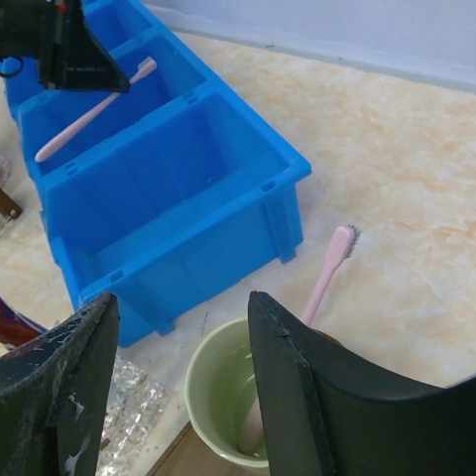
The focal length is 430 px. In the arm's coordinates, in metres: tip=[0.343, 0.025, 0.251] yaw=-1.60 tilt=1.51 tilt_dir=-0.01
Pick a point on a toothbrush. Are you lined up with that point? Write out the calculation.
Toothbrush: pixel (148, 64)
Where the gripper would land if it went straight down: (275, 443)
Offset right in the picture ≈ -0.096 m
Offset up in the picture ≈ 0.412 m
Picture right, in the arm's axes = (cos(yaw), sin(yaw)) = (cos(-1.60), sin(-1.60)) = (-0.029, -1.000)
Picture up, in the arm's axes = (-sin(yaw), cos(yaw)) = (1.000, -0.029)
Move = offset right × picture right + offset up × picture up = -0.096 × (-0.029, -1.000) + 0.412 × (1.000, -0.029) = (0.415, 0.084) m
New position = tip + move = (0.343, 0.025) + (0.415, 0.084) = (0.758, 0.109) m
Distance to move = √(0.415² + 0.084²) = 0.423 m
Lined up (within 0.02 m)? 0.423 ≥ 0.02, so no
